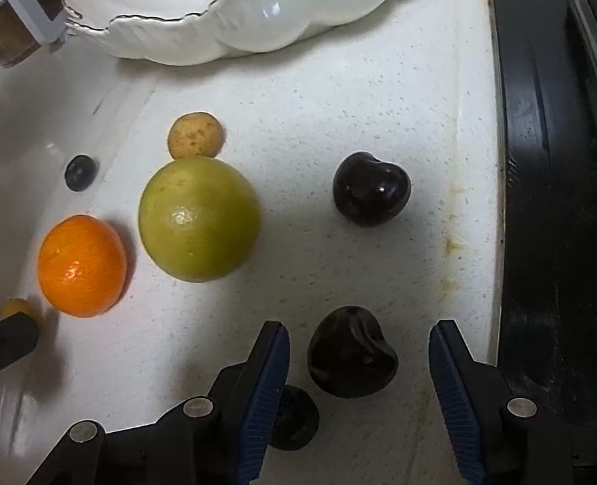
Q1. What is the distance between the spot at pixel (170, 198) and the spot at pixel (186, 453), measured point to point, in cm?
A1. Looks like 9.1 cm.

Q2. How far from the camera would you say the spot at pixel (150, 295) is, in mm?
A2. Estimated at 171 mm.

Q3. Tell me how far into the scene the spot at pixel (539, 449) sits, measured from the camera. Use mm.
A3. Around 58 mm.

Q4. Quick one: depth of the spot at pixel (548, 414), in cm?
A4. About 6.6 cm from the camera.

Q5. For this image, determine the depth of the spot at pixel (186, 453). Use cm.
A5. Looks like 6.7 cm.

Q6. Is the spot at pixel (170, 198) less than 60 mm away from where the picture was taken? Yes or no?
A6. no

